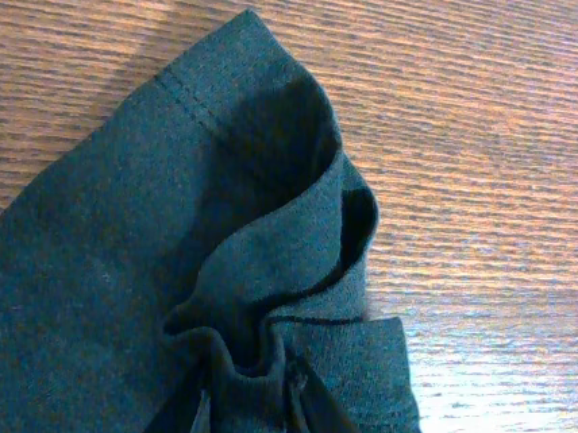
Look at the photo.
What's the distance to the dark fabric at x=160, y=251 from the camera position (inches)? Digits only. 3.8
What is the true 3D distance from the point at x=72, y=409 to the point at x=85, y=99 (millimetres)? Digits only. 68
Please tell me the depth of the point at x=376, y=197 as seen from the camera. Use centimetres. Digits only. 11.7
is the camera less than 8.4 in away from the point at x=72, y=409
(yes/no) Yes.
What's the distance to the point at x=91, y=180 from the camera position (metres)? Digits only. 0.092
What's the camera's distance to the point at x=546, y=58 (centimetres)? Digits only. 13.3
